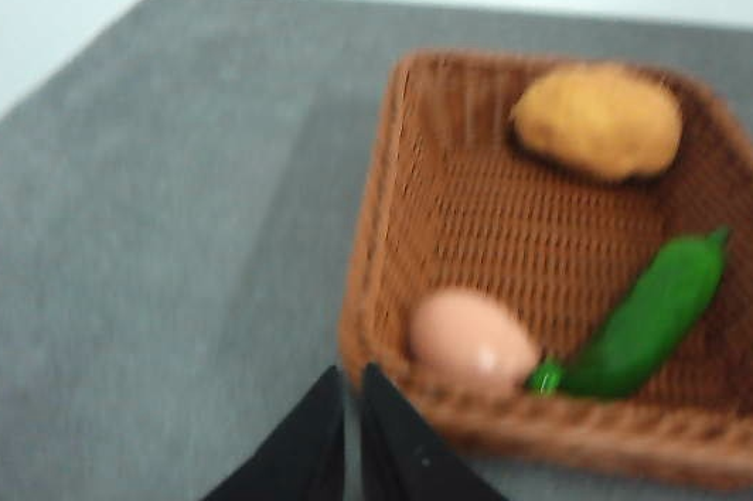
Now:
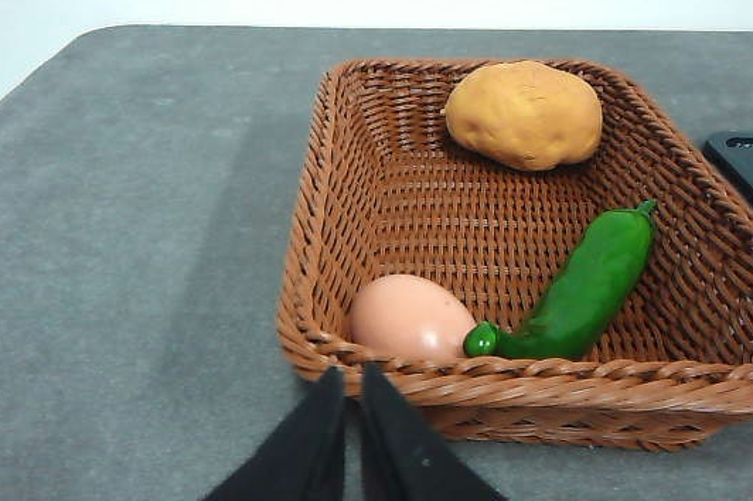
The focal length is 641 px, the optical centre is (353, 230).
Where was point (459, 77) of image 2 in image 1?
[533, 75]
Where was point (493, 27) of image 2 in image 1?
[567, 13]
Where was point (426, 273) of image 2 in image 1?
[483, 283]
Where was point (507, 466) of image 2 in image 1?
[552, 489]
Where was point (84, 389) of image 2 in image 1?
[144, 367]
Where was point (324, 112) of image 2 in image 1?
[393, 105]
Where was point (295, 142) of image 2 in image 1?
[357, 124]
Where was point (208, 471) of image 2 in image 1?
hidden
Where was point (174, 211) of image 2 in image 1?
[236, 190]
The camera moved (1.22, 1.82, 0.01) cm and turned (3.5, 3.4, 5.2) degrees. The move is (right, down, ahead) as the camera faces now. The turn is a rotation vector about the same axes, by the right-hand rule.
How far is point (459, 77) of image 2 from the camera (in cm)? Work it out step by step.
In image 1: (533, 75)
Lens distortion: small
Without the rotation = (533, 75) rotated by (-3.5, -3.4, -5.2) degrees = (478, 104)
Shift in y = 104 - 77 = 27 px
Pixels from centre = 104 - 230 = -126 px
Depth = (focal length * move down - pixels from centre * move ahead) / shift = (641 * 1.82 - (-126) * 0.01) / 27 = (1166.62 - (-1.26)) / 27 = 1167.88 / 27 = 43.3 cm
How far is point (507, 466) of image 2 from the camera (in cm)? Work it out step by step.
In image 1: (552, 489)
Lens distortion: small
Without the rotation = (552, 489) rotated by (-3.5, -3.4, -5.2) degrees = (540, 513)
Shift in y = 513 - 466 = 47 px
Pixels from centre = 513 - 230 = 283 px
Depth = (focal length * move down - pixels from centre * move ahead) / shift = (641 * 1.82 - 283 * 0.01) / 47 = (1166.62 - 2.83) / 47 = 1163.79 / 47 = 24.8 cm
